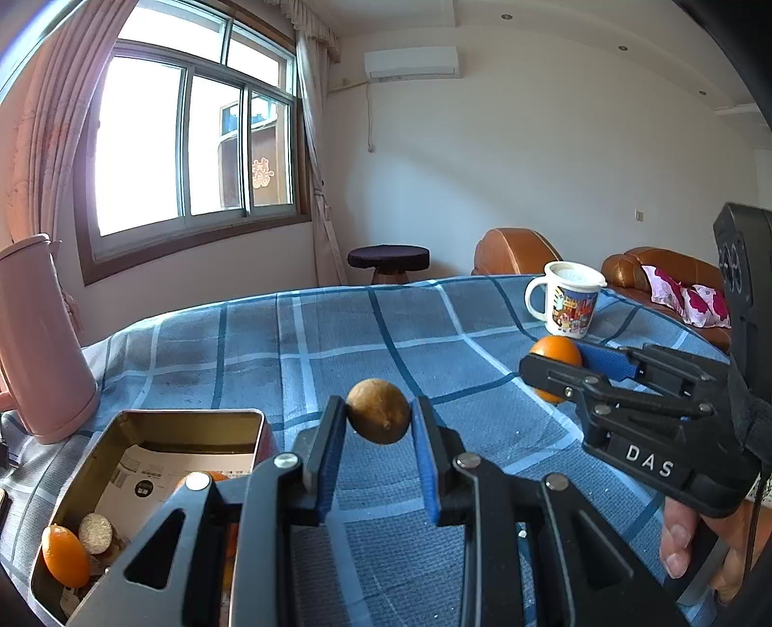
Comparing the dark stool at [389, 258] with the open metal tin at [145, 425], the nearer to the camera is the open metal tin.
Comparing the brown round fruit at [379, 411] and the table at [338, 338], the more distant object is the table.
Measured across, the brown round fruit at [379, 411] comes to 2.9 cm.
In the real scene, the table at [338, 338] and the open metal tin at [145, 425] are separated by 23.9 cm, point to point.
